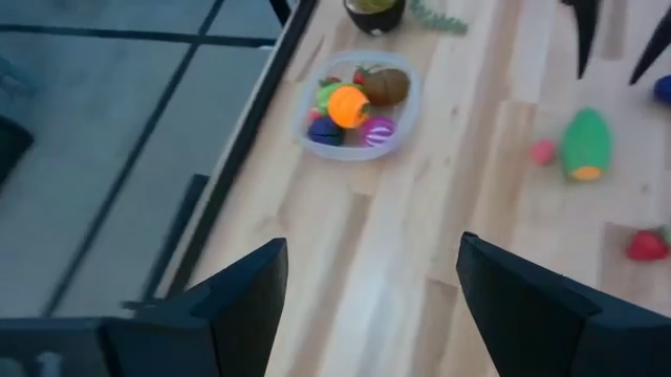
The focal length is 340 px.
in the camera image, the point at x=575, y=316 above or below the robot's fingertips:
below
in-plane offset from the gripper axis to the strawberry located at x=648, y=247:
right by 29.8 cm / down by 11.1 cm
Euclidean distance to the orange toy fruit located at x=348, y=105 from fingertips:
35.5 cm
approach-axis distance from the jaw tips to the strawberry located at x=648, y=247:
20.1 cm
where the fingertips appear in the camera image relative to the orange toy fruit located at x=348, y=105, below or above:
below
